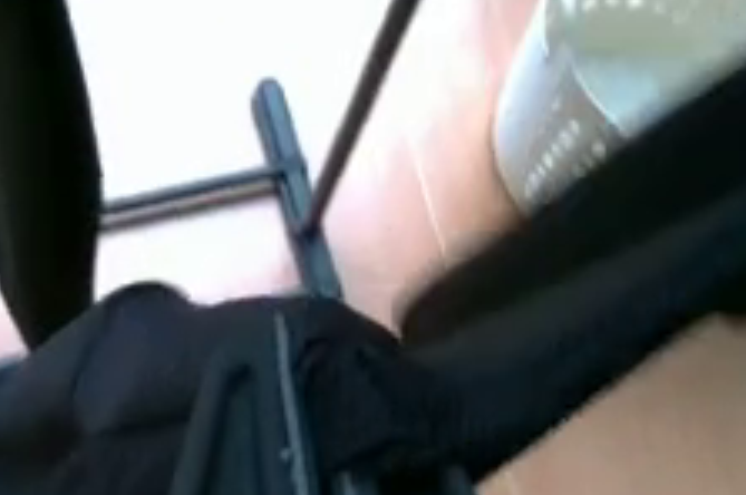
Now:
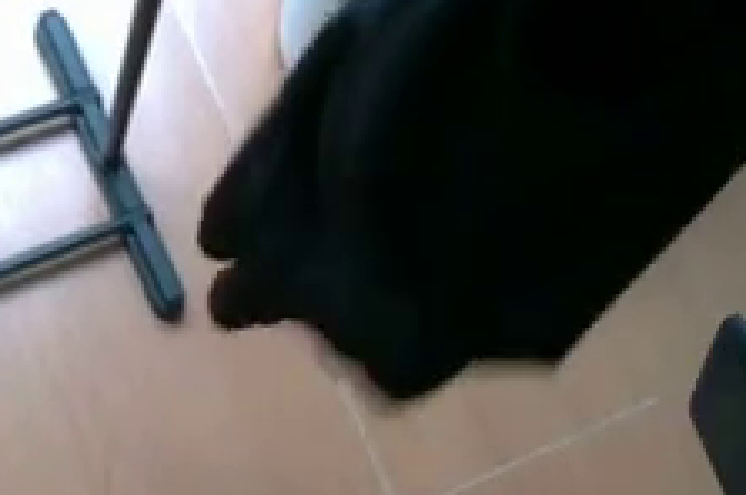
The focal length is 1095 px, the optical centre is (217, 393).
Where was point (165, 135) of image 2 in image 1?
[366, 210]
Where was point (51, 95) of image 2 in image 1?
[258, 160]
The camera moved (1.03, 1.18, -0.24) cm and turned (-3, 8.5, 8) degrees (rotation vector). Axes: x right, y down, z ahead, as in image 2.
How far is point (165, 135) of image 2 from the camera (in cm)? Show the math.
Same point in image 1: (366, 210)
Lens distortion: small
Corrected for the turn = (366, 210) rotated by (3, -8.5, -8) degrees = (173, 144)
Shift in y = 144 − 135 = 9 px, too small to triangulate
Depth by eye ≈ 136.1 cm
